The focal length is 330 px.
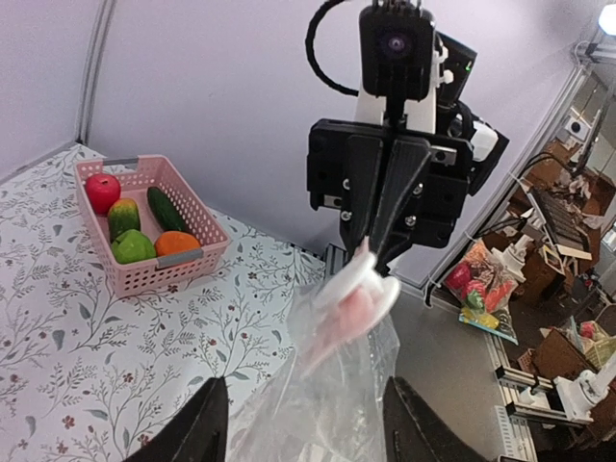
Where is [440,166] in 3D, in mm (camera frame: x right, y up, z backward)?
(81, 36, -183)

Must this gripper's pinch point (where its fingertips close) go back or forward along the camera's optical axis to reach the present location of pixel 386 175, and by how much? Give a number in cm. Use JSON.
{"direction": "forward", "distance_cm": 6.4}

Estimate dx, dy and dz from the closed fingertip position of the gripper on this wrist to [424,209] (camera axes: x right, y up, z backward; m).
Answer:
(0.072, 0.062, -0.096)

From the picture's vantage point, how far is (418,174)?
155mm

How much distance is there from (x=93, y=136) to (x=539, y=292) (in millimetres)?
4091

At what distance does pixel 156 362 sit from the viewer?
15.64 inches

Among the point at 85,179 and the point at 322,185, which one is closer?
the point at 322,185

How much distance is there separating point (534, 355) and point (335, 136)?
150.8 cm

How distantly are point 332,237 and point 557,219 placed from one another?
55.1 cm

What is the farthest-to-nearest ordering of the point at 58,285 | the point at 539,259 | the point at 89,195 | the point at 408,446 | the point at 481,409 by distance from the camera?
the point at 539,259 > the point at 481,409 > the point at 89,195 > the point at 58,285 > the point at 408,446

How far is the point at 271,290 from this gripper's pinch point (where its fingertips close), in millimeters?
528

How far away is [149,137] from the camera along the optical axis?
734 millimetres

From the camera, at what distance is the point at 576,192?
2.953 meters

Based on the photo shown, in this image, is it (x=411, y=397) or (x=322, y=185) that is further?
(x=322, y=185)

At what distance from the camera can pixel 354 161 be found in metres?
0.163

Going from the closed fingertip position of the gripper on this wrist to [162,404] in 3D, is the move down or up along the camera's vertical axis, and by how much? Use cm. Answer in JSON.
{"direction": "down", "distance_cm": 17.8}

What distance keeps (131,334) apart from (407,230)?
0.414 m

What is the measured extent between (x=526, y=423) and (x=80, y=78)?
1.378 metres

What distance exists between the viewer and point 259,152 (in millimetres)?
719

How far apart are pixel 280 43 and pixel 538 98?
56.9 centimetres

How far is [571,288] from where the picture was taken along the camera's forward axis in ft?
11.082

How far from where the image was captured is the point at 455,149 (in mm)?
176

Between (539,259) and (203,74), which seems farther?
(539,259)

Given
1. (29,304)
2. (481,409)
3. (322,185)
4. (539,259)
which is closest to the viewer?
(322,185)

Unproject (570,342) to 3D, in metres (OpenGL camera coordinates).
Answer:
(1.087, -0.473, -0.983)

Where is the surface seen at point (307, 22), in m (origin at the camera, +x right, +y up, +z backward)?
(0.005, 0.405, -0.567)

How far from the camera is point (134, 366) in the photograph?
0.377 meters
